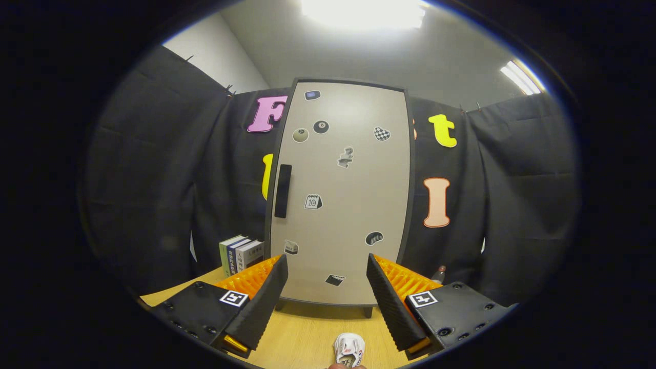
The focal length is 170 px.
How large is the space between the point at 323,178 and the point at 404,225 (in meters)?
0.255

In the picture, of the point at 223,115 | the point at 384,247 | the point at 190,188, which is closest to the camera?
the point at 384,247

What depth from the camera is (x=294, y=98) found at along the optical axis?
1.441 ft

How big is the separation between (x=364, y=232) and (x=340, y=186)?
0.488 ft

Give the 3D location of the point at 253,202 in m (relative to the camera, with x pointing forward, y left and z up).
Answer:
(0.825, 0.422, -0.067)

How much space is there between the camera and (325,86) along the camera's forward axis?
439 mm

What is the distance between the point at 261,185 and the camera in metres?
0.836

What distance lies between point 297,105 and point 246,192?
61.9cm

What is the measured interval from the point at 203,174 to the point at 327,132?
901 millimetres

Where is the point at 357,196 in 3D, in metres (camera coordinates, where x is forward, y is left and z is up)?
(0.417, -0.062, -0.014)

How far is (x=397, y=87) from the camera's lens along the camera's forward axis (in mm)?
430

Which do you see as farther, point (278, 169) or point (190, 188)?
point (190, 188)

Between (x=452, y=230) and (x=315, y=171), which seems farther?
(x=452, y=230)

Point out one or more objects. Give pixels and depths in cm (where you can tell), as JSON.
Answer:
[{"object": "small white shoe", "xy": [349, 349]}, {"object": "dark vertical handle", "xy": [283, 190], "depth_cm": 42.0}, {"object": "small bottle", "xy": [439, 274], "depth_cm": 54.6}, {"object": "shoe cabinet", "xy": [343, 205], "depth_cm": 41.8}, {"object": "table", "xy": [303, 333]}]

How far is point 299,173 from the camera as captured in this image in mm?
423

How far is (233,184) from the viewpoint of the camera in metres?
0.838

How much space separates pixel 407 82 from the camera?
1670mm

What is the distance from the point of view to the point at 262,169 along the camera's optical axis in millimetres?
849
